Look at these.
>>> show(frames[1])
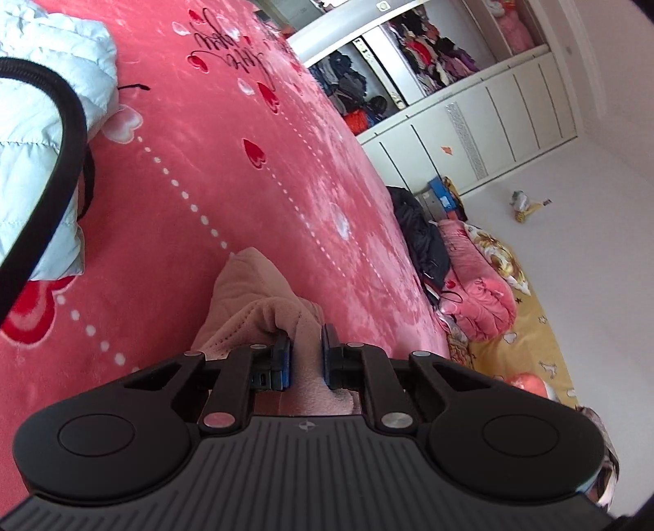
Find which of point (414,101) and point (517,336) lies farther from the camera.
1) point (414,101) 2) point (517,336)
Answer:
1
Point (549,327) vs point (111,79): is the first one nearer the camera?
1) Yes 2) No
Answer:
2
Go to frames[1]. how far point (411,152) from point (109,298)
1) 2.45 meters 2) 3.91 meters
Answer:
1
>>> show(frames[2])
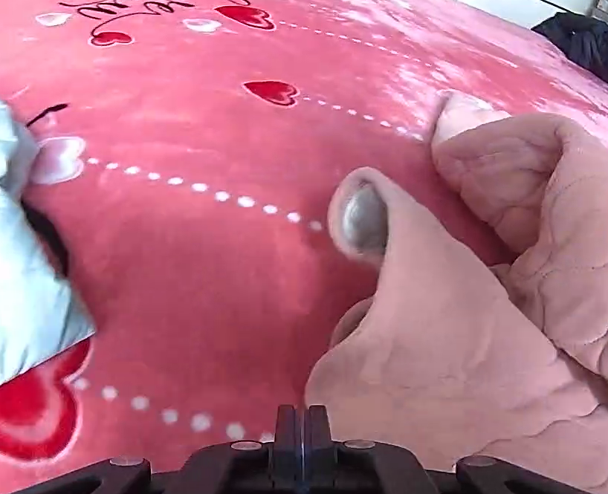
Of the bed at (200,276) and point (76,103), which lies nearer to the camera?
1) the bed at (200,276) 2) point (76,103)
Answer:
1
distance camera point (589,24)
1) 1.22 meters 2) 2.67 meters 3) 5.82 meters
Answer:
1
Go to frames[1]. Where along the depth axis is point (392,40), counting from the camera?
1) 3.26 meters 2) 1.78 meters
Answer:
2
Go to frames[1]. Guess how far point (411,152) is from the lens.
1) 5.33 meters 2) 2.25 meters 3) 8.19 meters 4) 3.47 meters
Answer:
2
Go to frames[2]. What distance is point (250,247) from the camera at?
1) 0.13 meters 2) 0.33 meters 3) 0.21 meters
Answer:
2
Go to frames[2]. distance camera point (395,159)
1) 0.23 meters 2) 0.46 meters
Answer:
2
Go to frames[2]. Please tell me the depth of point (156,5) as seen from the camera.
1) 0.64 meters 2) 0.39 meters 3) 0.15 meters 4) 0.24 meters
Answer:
1
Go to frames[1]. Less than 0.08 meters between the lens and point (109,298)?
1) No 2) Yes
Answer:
1
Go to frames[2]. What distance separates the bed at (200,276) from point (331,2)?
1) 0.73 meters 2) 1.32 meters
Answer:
1
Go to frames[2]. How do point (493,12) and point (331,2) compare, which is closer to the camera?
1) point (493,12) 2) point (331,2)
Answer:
2
